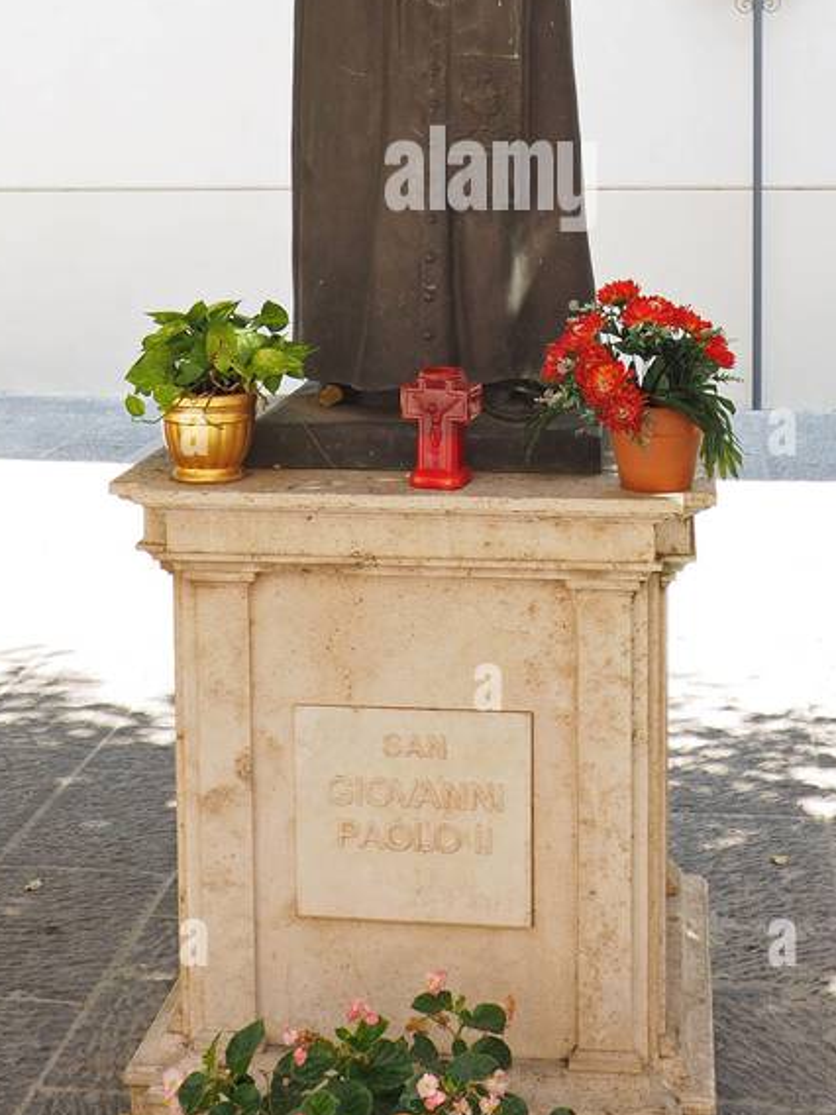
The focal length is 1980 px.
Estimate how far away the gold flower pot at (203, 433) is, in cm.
320.5
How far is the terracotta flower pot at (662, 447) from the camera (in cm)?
310.7
